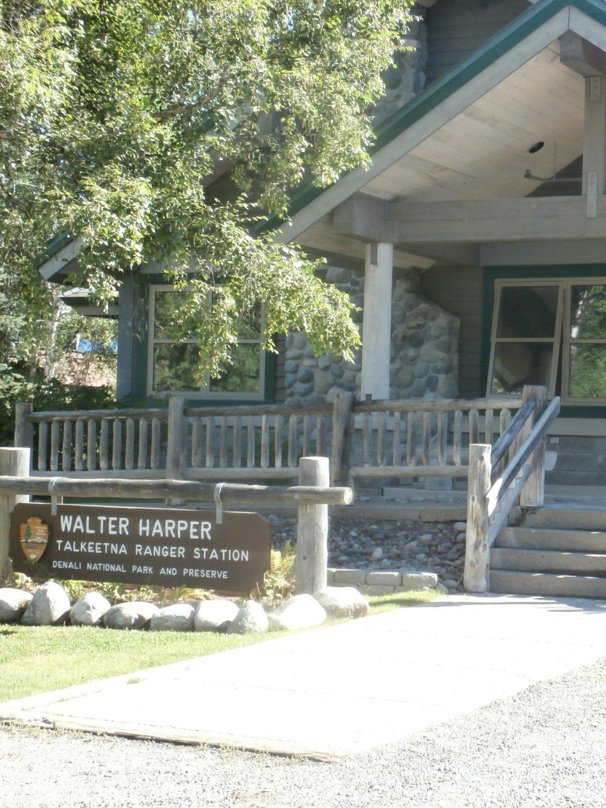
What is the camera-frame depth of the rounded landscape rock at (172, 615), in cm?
811.7
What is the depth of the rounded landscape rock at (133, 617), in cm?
821.9
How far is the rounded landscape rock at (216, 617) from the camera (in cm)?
810.2
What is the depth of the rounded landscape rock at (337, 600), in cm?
855.5
